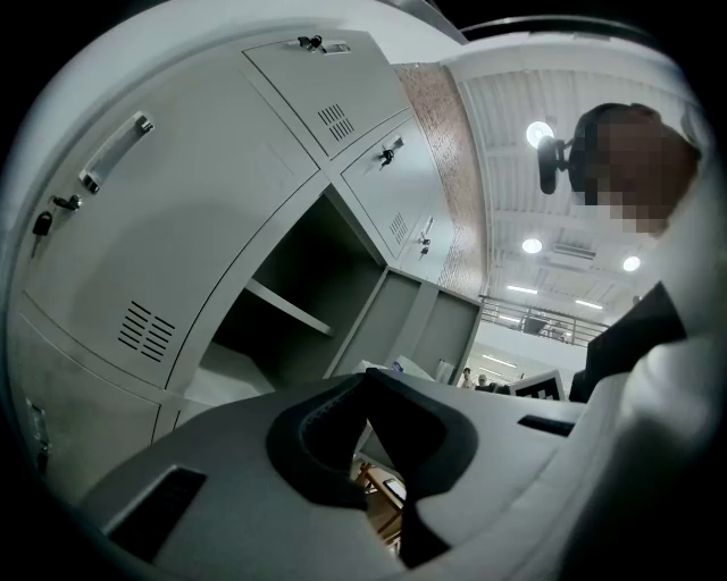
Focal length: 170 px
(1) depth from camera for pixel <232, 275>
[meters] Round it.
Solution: 0.20 meters
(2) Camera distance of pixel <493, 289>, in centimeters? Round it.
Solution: 494 centimeters
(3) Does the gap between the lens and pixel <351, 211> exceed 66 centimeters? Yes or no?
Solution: No
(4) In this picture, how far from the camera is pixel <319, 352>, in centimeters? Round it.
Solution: 40 centimeters
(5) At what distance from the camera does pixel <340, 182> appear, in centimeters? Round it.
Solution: 29 centimeters
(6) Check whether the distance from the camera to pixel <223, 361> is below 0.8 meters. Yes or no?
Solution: Yes
